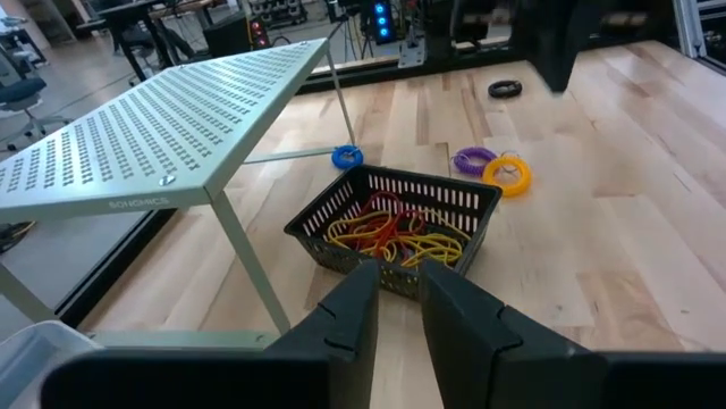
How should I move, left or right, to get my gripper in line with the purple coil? Right.
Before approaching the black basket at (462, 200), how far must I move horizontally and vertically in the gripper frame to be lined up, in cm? Right by 7.4cm / down by 5.0cm.
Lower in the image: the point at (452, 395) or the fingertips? The point at (452, 395).
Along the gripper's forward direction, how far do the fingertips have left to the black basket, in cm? Approx. 21.2cm.
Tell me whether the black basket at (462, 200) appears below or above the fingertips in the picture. Above.
